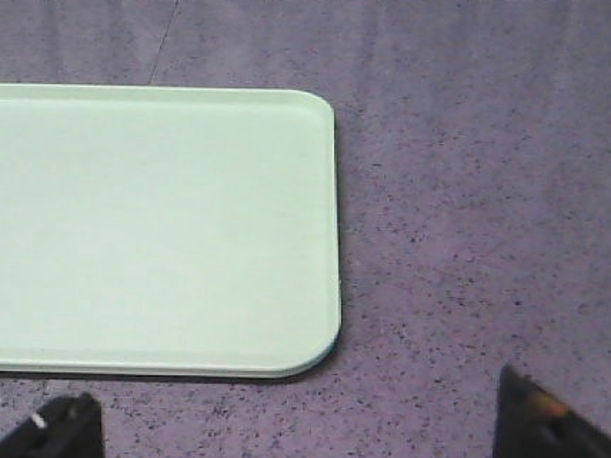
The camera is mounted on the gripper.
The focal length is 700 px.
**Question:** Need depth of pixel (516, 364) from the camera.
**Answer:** 13.5 in

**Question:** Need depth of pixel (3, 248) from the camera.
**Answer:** 15.5 in

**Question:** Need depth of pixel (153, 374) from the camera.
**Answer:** 13.0 in

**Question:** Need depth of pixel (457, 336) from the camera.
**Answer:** 14.0 in

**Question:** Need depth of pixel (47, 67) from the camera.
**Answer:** 22.4 in

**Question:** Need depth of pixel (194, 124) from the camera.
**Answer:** 19.8 in

